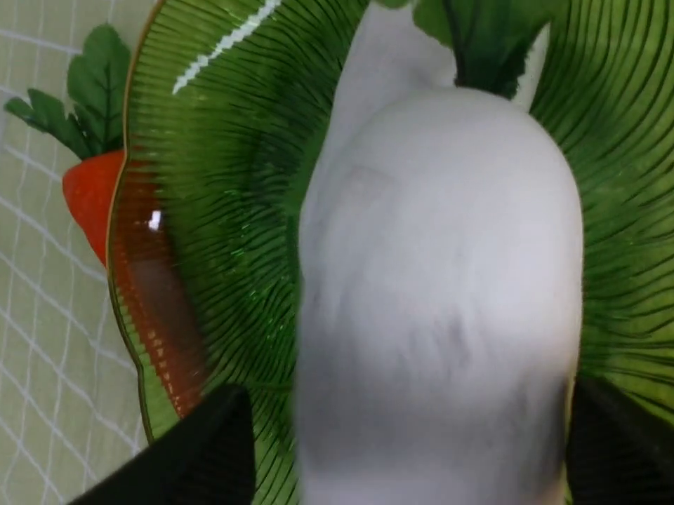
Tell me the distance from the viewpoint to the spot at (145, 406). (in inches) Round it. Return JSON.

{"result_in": 11}

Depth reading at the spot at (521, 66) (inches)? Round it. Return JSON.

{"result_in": 7}

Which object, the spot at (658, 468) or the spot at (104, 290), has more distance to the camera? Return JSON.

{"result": "spot at (104, 290)"}

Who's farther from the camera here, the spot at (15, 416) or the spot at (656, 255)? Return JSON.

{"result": "spot at (15, 416)"}

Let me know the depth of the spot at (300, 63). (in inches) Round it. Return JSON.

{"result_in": 10}

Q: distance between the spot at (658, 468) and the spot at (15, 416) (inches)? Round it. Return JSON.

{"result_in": 20}

